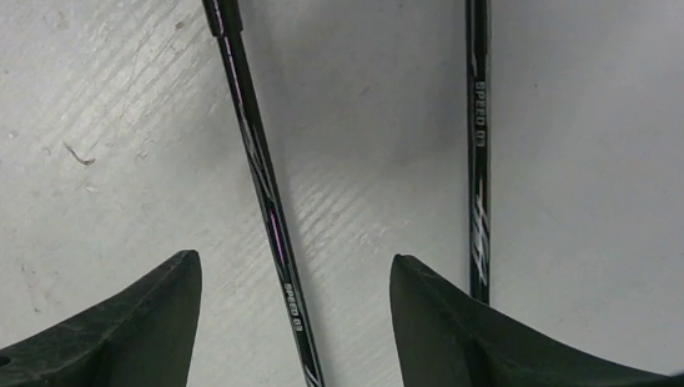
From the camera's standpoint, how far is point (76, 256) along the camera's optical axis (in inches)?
7.08

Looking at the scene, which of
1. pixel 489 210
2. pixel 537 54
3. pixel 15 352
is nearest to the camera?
pixel 15 352

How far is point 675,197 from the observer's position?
0.18 meters

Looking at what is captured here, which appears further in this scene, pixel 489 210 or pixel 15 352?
pixel 489 210

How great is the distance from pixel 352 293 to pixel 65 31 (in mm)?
124

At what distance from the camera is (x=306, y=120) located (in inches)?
6.53

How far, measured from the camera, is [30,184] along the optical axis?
168mm

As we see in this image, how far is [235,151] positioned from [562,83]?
0.332ft

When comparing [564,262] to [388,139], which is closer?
[388,139]

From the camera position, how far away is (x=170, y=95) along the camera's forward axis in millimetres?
160

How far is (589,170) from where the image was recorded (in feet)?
0.59

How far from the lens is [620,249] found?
192 millimetres

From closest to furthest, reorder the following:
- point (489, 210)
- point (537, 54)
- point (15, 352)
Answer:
point (15, 352) < point (537, 54) < point (489, 210)

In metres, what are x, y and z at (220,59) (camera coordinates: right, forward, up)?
(-0.036, 0.157, 0.039)

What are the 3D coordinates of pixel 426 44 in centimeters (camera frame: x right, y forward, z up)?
(2.4, 15.9, 4.3)

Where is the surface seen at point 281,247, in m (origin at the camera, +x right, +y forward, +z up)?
(-0.021, 0.183, -0.018)

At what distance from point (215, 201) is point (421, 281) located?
82 millimetres

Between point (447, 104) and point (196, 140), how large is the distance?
78 millimetres

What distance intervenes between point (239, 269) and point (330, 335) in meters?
0.04

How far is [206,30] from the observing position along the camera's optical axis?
15.3 cm

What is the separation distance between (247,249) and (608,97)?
12.3cm

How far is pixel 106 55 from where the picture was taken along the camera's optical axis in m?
0.15

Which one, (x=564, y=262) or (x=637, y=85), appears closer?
(x=637, y=85)
